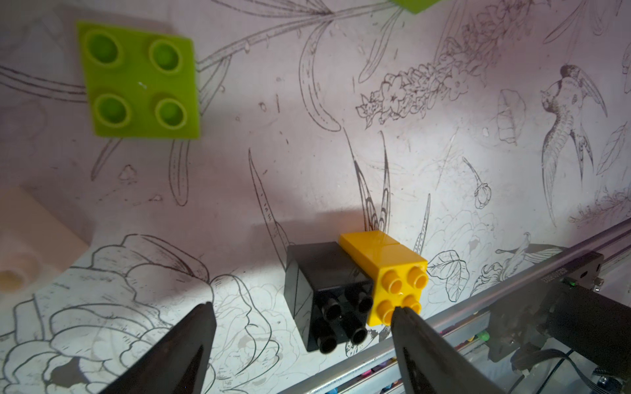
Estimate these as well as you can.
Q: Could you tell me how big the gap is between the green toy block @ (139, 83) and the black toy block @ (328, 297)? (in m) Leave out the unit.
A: 0.069
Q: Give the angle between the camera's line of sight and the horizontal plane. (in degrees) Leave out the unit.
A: 62
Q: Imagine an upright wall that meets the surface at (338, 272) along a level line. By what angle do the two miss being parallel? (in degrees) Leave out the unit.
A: 0
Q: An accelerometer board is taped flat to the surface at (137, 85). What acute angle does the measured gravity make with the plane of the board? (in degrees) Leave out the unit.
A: 89
